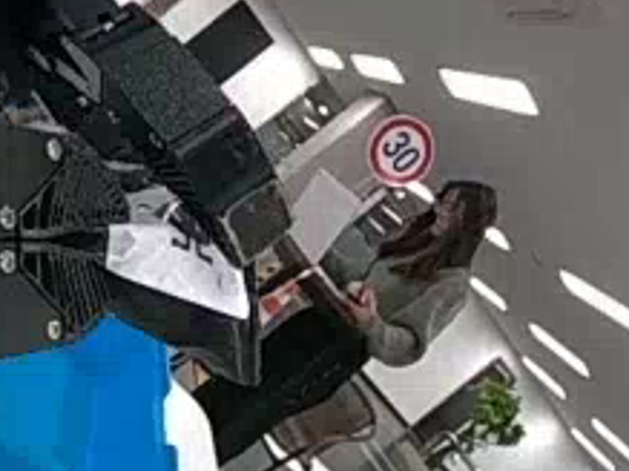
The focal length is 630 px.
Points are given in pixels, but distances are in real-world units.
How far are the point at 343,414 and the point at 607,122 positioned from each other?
2226mm

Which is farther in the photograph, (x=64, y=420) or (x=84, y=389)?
(x=84, y=389)

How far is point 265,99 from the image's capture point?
7.17 meters

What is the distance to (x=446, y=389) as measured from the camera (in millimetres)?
7295

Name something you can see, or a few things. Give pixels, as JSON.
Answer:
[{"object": "package", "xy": [165, 251]}]

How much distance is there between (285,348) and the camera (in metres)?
2.12

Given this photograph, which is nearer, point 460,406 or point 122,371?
point 122,371

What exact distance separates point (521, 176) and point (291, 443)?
323.5 centimetres

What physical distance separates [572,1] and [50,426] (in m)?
3.19

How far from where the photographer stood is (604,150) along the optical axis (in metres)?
3.63

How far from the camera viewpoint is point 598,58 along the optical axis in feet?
10.36

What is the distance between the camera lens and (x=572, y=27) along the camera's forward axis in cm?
318.5

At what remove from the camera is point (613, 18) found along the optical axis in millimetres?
2887

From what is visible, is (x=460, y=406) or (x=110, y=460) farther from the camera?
(x=460, y=406)

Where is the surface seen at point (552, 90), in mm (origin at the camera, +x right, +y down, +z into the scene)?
(1424, -869, 3698)

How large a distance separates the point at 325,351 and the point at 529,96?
2.65m

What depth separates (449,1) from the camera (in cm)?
406.1

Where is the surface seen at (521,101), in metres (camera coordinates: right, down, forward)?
(1.356, -0.878, 4.068)
